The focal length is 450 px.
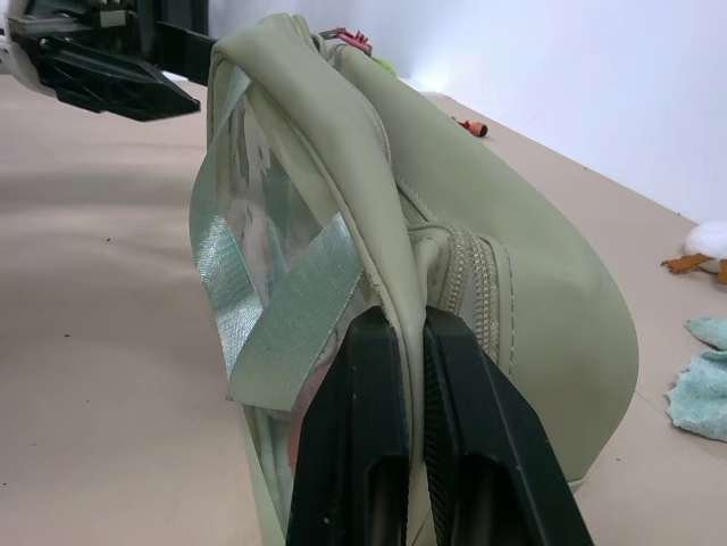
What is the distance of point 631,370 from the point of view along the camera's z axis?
4.80 inches

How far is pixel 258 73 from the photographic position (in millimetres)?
135

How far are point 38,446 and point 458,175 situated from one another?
0.206 m

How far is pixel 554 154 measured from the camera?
29.15 inches

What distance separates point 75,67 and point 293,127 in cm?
14.4

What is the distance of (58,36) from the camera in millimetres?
204

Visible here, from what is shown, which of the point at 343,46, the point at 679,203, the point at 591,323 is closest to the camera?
the point at 591,323

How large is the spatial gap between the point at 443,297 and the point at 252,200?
0.357 ft

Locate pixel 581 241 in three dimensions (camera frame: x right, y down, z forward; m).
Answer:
(0.062, -0.008, 0.125)

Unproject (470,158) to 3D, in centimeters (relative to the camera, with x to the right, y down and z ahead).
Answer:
(3.4, -3.4, 13.5)

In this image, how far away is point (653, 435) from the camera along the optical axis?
0.263m

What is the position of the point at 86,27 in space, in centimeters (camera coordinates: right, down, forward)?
(-13.0, -11.8, 21.6)

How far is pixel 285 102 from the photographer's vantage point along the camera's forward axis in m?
0.122

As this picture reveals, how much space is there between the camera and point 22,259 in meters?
0.282

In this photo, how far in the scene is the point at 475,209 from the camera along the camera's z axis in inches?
4.88

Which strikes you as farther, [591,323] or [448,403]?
[591,323]

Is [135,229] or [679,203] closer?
[135,229]

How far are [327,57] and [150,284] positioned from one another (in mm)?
188

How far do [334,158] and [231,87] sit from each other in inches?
3.63

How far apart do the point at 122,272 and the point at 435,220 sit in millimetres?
243

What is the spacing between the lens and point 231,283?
0.615 ft

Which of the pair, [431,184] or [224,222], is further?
[224,222]

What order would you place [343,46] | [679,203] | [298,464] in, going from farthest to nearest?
[679,203], [343,46], [298,464]
